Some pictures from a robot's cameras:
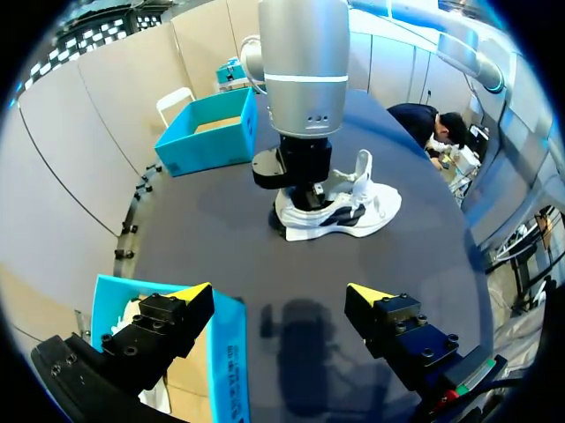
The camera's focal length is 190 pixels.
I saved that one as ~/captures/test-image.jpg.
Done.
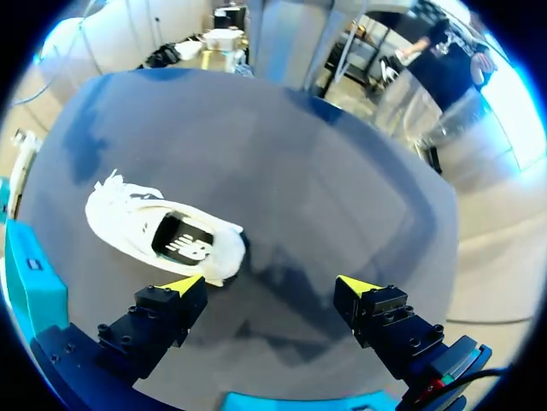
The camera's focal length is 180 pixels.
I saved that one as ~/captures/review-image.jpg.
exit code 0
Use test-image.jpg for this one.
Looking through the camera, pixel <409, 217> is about 39 cm away.
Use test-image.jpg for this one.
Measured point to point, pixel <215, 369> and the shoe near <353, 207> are 35 cm apart.
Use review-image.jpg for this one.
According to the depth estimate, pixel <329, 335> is 24 cm from the camera.
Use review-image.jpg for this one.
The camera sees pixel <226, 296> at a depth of 24 cm.
